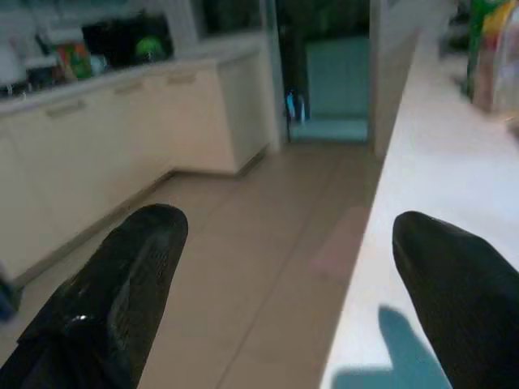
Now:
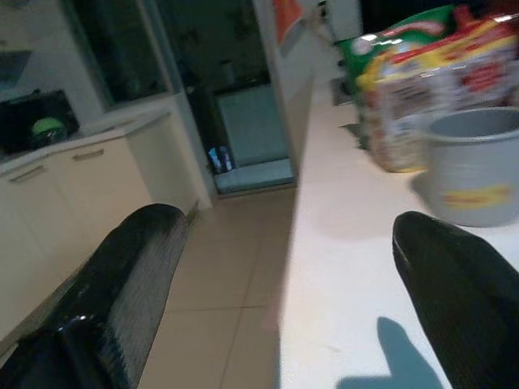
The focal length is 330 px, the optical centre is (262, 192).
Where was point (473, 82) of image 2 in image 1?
out of view
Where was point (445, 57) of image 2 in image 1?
out of view
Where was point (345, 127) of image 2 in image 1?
[447, 81]
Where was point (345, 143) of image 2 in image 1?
[444, 94]
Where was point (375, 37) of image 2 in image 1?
out of view
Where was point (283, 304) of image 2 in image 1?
[375, 194]
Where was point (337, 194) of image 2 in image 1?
[432, 131]
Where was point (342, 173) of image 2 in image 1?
[439, 116]
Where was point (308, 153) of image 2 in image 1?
[405, 98]
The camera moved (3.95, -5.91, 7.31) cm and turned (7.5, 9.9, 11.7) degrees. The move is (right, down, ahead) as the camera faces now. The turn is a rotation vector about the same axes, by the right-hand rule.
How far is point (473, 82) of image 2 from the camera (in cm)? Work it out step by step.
In image 1: out of view, so can't triangulate
Depth ≈ 34.8 cm
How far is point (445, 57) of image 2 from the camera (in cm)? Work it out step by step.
In image 1: out of view, so can't triangulate
Depth ≈ 35.5 cm
